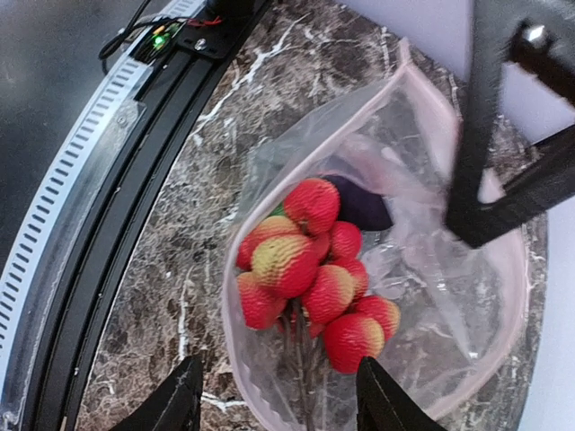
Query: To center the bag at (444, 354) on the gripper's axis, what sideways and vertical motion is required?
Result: Right: 0.222 meters, then down: 0.231 meters.
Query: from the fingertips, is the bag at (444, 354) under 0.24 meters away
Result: Nope.
